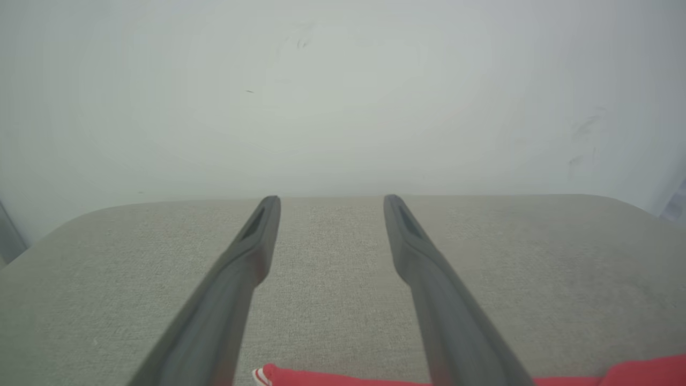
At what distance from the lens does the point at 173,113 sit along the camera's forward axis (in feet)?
1.76

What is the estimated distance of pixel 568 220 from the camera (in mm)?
428

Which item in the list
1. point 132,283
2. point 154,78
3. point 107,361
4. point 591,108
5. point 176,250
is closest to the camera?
point 107,361

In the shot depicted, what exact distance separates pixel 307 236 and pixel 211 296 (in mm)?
308

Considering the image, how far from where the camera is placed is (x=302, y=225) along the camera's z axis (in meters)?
0.39

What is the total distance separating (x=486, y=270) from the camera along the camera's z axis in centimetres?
31.5

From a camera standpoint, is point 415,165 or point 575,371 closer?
point 575,371

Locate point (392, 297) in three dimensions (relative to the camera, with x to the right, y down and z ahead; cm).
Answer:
(5.4, 12.2, 27.4)

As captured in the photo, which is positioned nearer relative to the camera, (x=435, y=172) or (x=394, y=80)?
(x=394, y=80)

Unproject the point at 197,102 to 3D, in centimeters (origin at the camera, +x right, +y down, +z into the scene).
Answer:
(-29.1, -16.2, 53.3)

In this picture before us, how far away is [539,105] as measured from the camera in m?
0.62

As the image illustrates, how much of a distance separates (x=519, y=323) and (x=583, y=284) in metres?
0.12

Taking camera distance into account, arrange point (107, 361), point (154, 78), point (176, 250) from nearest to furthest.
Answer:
1. point (107, 361)
2. point (176, 250)
3. point (154, 78)

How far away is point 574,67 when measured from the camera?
23.22 inches

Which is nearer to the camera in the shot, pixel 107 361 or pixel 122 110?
pixel 107 361

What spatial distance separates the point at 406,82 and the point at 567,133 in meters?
0.46

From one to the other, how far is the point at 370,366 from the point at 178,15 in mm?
610

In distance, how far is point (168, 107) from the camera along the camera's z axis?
53.2 cm

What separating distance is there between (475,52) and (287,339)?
24.49 inches

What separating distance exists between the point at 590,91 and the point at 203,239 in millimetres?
892

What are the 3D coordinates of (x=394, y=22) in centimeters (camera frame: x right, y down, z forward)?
(10.4, -31.1, 51.2)

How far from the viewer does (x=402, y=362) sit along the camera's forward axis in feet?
0.71

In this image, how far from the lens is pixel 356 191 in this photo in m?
0.66
